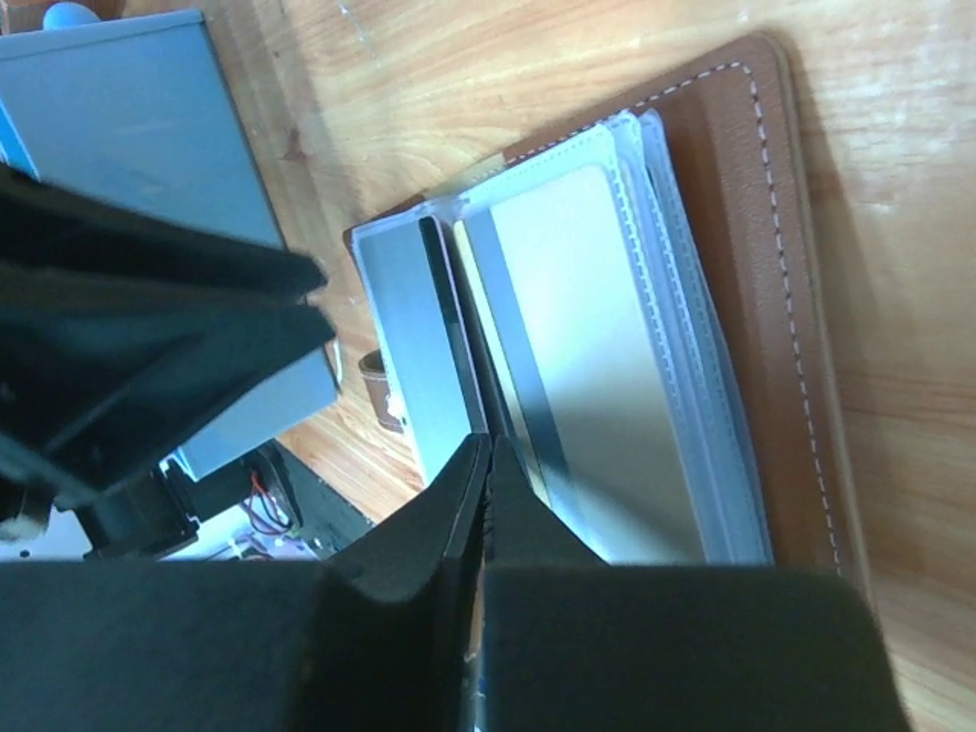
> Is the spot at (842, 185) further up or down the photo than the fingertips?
Up
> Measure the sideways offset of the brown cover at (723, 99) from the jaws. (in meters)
Right: 0.036 m
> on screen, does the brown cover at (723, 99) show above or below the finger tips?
Above
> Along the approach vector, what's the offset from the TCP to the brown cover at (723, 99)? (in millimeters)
About 6 mm
